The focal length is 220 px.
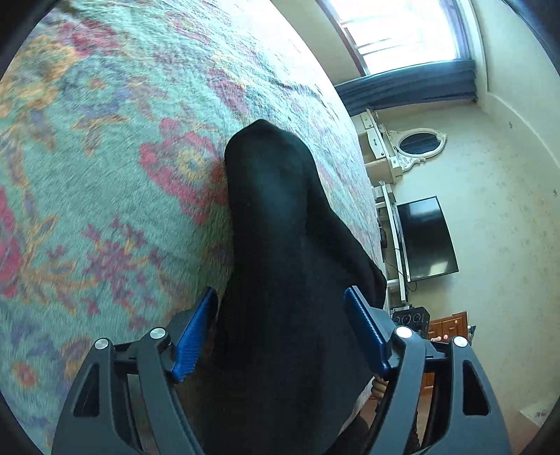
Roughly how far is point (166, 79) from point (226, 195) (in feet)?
0.367

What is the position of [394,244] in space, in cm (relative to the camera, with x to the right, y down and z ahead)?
(110.4, 9.7, 188.1)

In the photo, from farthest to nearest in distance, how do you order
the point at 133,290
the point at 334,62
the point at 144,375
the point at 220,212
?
1. the point at 334,62
2. the point at 220,212
3. the point at 133,290
4. the point at 144,375

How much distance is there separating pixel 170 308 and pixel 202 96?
17.2 cm

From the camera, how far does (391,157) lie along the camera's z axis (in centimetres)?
240.2

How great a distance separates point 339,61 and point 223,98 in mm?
3023

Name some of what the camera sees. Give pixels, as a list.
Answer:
- black pants (277, 224)

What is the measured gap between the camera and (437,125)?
2267mm

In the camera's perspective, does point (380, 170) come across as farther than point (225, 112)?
Yes

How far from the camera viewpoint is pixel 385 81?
2.149 meters

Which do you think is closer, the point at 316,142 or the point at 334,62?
the point at 316,142

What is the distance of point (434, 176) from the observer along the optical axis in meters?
2.101

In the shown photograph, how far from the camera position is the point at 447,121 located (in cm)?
216.6

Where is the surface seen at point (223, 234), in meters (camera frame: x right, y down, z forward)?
(-0.040, 0.000, 0.144)

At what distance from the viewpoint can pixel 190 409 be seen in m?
0.083

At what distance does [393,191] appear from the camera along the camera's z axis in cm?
238.7

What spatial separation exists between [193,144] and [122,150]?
5.8 centimetres

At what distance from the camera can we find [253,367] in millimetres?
99
